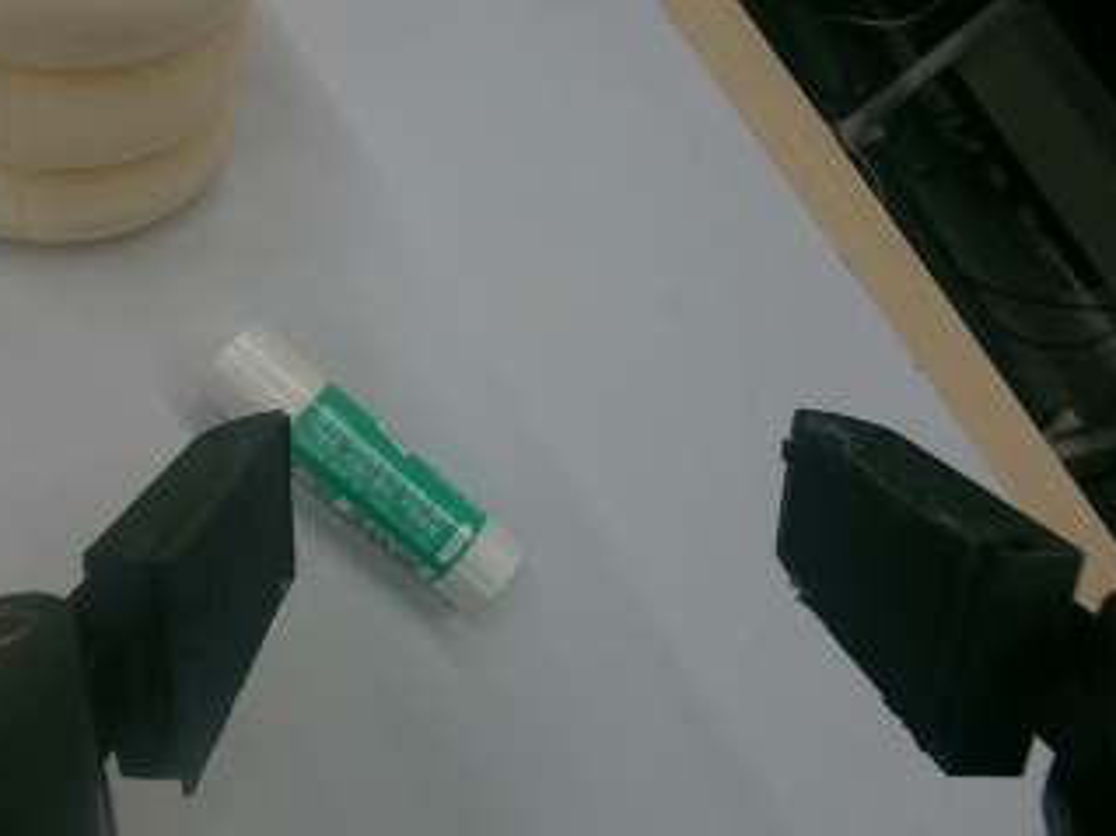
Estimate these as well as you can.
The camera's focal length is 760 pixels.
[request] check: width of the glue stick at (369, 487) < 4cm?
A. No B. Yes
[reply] B.
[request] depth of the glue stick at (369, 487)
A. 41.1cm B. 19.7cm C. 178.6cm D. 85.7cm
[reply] B.
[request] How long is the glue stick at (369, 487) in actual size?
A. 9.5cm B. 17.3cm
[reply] A.
